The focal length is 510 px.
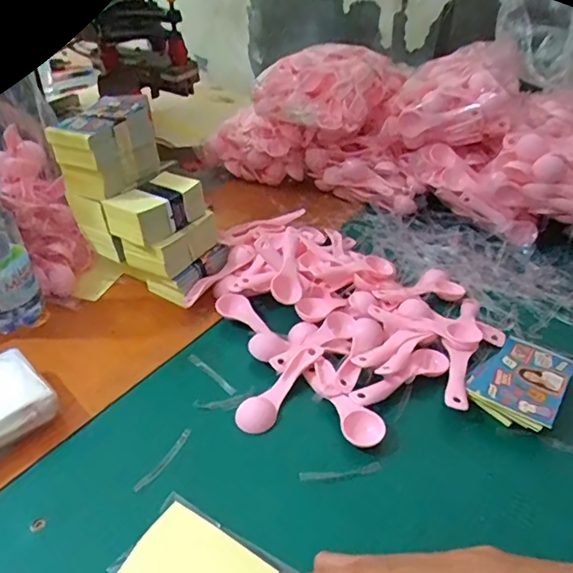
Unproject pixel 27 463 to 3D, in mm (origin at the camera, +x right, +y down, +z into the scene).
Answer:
(-215, 147, 424)

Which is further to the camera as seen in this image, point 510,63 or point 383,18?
point 383,18

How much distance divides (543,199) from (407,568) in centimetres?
49.3

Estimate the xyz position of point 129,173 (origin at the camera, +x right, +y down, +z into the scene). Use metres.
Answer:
(-0.176, -0.127, 0.573)

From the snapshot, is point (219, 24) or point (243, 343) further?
point (219, 24)

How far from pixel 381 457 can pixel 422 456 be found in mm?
36

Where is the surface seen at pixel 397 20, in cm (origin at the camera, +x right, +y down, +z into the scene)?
(29.4, -70.6, 135.7)

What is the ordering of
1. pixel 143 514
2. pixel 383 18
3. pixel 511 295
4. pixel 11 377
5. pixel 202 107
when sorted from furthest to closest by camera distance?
pixel 383 18
pixel 202 107
pixel 511 295
pixel 11 377
pixel 143 514

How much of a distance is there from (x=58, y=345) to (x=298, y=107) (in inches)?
17.40

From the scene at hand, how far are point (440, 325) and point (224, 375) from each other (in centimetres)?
22.7

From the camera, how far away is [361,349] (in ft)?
1.69

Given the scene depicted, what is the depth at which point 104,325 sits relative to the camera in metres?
0.56

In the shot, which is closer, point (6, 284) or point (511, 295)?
point (6, 284)

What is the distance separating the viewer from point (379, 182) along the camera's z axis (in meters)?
0.74

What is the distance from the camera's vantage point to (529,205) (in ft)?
2.10

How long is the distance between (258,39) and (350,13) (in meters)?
0.35

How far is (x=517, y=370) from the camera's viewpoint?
463mm

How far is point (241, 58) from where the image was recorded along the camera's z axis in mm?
1710

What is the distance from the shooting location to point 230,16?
1619mm

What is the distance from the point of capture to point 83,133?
0.51 m

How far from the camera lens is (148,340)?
54.7 cm

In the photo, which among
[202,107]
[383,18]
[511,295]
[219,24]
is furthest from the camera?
[219,24]

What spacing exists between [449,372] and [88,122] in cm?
44.8
